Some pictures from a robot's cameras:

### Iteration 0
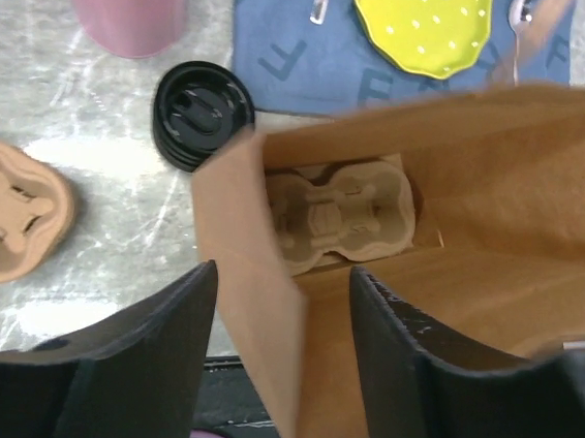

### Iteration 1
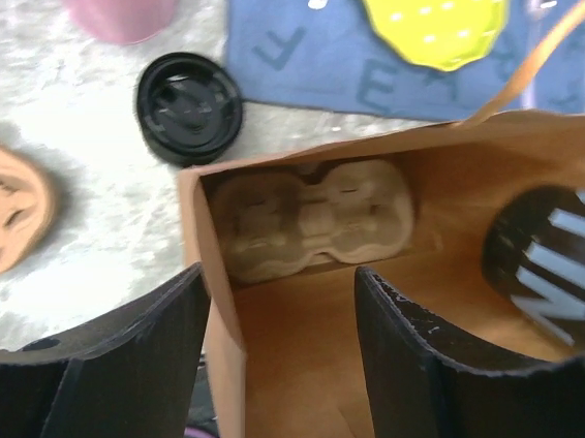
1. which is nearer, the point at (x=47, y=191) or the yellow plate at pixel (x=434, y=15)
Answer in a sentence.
Between the point at (x=47, y=191) and the yellow plate at pixel (x=434, y=15), the one closer to the camera is the point at (x=47, y=191).
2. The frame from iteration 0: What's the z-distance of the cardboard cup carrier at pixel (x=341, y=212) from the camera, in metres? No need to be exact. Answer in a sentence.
The z-distance from the camera to the cardboard cup carrier at pixel (x=341, y=212) is 0.44 metres.
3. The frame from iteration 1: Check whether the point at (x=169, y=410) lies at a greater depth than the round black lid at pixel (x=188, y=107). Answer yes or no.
No.
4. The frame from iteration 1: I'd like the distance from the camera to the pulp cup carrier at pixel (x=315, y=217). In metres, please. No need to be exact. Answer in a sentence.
The pulp cup carrier at pixel (x=315, y=217) sits 0.42 metres from the camera.
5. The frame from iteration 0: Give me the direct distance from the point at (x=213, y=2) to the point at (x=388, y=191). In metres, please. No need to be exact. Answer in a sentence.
From the point at (x=213, y=2) to the point at (x=388, y=191) it is 0.28 metres.
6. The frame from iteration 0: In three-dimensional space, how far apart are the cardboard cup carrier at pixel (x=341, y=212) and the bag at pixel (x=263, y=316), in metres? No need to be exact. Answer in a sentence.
The estimated distance from the bag at pixel (x=263, y=316) to the cardboard cup carrier at pixel (x=341, y=212) is 0.29 metres.
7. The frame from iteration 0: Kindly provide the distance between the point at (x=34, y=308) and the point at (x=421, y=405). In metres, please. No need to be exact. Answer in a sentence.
The segment joining the point at (x=34, y=308) and the point at (x=421, y=405) has a length of 0.42 metres.
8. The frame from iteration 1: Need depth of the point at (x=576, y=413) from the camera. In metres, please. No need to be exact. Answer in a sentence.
Seen from the camera, the point at (x=576, y=413) lies at a depth of 0.04 metres.
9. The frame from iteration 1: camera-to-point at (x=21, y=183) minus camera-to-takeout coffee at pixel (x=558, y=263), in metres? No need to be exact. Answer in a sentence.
Compared with the takeout coffee at pixel (x=558, y=263), the point at (x=21, y=183) is farther from the lens by 0.16 metres.
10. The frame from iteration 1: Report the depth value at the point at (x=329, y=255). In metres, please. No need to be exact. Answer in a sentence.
The point at (x=329, y=255) lies at roughly 0.42 metres from the camera.
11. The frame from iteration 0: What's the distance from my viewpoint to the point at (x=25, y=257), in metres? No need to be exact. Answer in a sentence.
The z-distance from the camera to the point at (x=25, y=257) is 0.33 metres.
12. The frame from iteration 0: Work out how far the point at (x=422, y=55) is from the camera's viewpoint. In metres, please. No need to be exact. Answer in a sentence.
The camera's distance to the point at (x=422, y=55) comes out to 0.50 metres.
